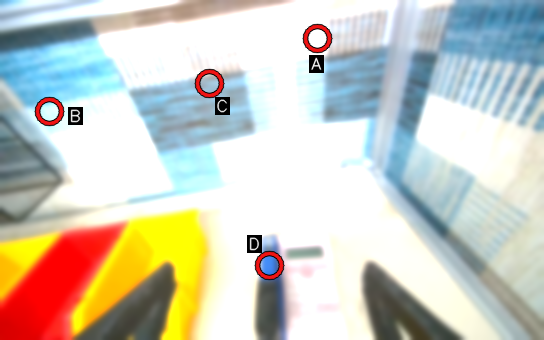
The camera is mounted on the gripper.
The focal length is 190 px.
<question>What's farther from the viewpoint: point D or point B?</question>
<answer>Point B.</answer>
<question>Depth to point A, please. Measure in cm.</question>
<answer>Approximately 38.1 centimeters.</answer>
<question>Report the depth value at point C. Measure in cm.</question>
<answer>Approximately 40.9 centimeters.</answer>
